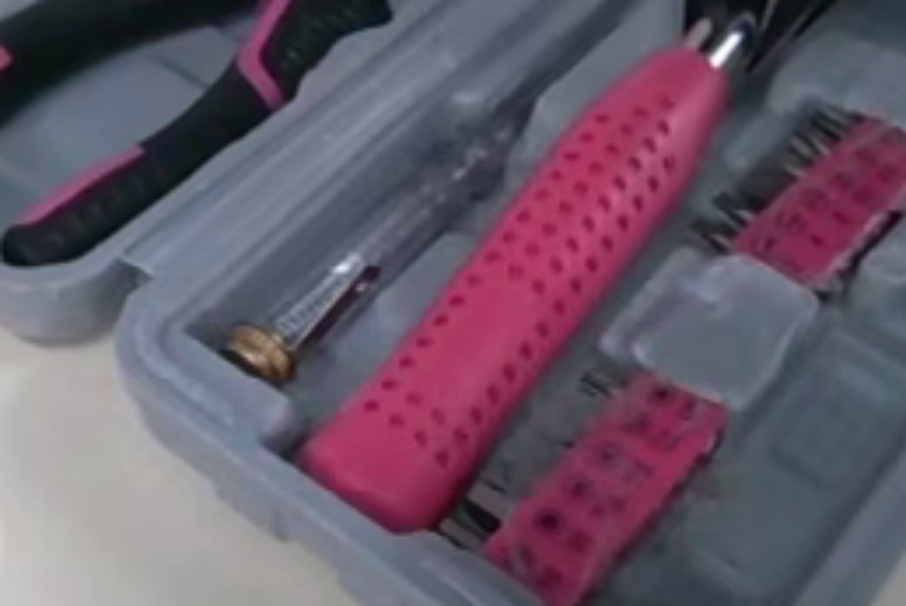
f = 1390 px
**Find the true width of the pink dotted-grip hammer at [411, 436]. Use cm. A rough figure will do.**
About 2 centimetres.

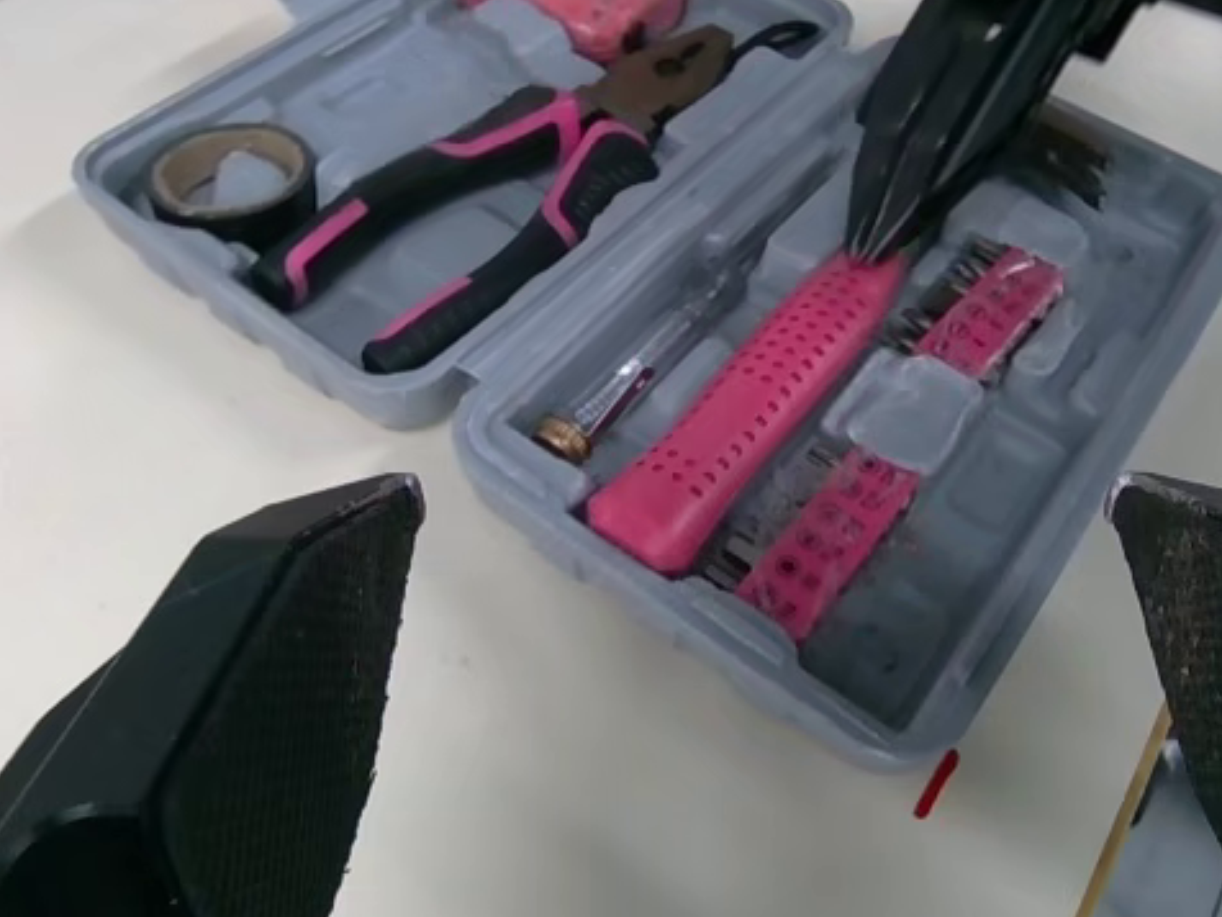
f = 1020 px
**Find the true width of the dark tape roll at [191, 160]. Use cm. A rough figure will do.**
About 4 centimetres.

